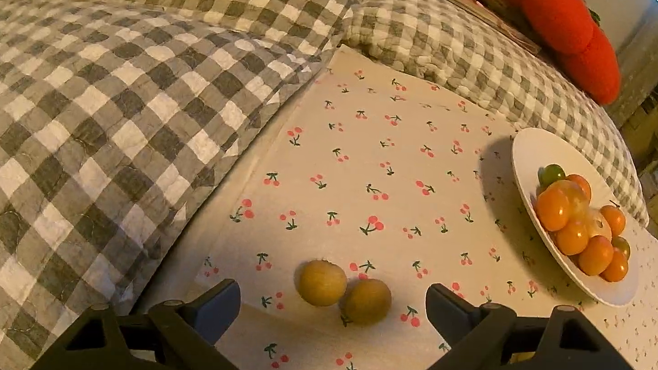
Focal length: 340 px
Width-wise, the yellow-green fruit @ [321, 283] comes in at twenty-five millimetres.
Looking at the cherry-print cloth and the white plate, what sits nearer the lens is the cherry-print cloth.
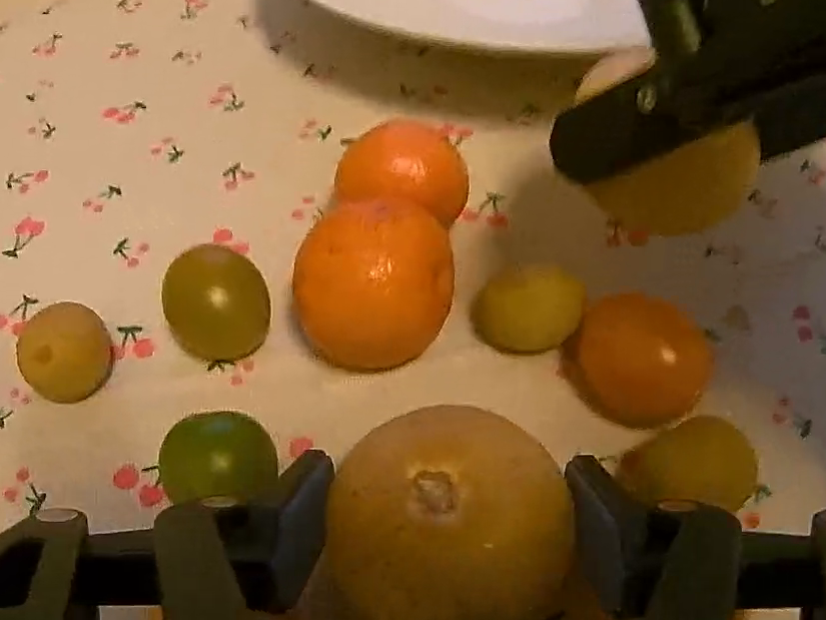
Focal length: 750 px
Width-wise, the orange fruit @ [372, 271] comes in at thirty-nine millimetres.
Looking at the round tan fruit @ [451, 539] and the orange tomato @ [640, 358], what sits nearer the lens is the round tan fruit.
